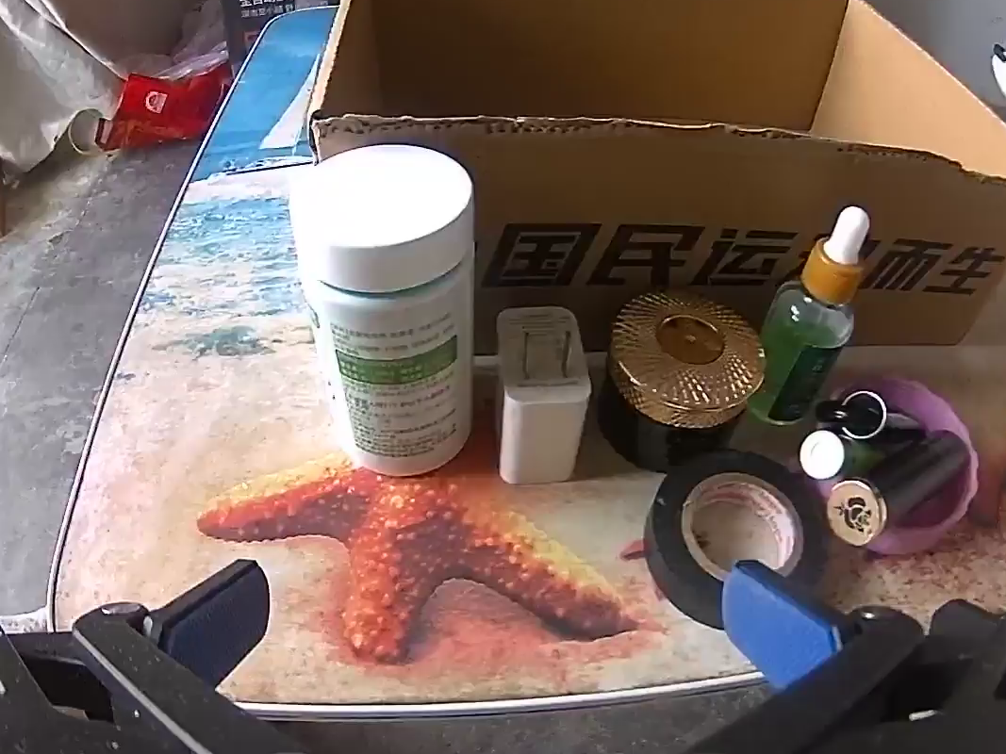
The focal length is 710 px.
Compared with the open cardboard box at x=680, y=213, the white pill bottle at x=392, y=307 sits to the left in the photo.
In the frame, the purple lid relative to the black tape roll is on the right.
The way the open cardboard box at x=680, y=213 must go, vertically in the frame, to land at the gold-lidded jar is down.
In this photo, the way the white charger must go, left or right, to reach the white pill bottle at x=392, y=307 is left.
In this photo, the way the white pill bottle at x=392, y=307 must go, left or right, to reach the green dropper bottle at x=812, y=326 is right.
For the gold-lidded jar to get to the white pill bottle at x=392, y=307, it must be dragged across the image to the left.
